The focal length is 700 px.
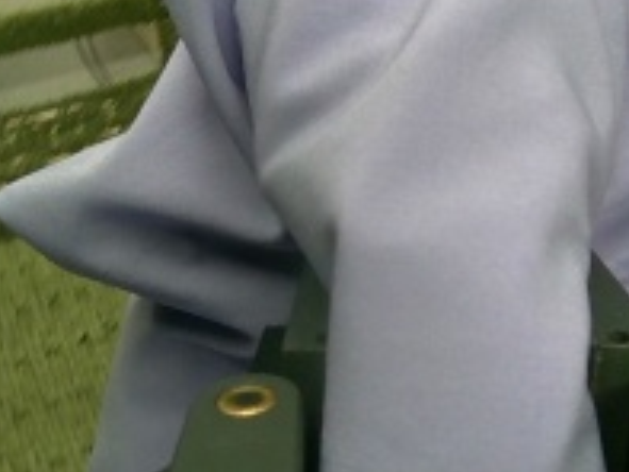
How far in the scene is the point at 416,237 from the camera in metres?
0.075

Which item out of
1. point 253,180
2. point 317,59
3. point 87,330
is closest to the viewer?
point 317,59

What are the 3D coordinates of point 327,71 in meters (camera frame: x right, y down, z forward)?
(0.002, -0.021, 0.090)

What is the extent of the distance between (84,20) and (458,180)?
0.277m

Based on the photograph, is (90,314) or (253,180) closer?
(253,180)

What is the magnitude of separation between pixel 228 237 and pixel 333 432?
47 millimetres

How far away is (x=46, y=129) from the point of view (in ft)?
1.106

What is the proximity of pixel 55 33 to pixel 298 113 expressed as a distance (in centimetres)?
25.7

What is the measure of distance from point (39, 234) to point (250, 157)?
0.037 metres

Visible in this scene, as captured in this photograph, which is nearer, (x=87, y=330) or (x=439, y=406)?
(x=439, y=406)

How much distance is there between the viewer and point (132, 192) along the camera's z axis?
111 millimetres

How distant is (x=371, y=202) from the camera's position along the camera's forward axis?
7.8 centimetres

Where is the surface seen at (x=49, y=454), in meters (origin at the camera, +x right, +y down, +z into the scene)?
(-0.103, 0.086, 0.280)

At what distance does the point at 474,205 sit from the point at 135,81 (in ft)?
0.973

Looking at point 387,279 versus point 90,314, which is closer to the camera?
point 387,279

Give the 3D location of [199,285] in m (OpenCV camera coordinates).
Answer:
(-0.018, 0.008, 0.115)

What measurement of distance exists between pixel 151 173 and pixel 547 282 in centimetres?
6.5

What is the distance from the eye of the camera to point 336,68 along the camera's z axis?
3.52 inches

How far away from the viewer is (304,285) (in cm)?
9.3

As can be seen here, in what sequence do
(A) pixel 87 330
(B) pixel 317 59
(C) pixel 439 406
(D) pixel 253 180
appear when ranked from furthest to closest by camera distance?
(A) pixel 87 330
(D) pixel 253 180
(B) pixel 317 59
(C) pixel 439 406

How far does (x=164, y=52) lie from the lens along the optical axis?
1.129 ft

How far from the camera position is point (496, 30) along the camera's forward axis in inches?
3.26

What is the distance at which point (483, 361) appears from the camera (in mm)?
71
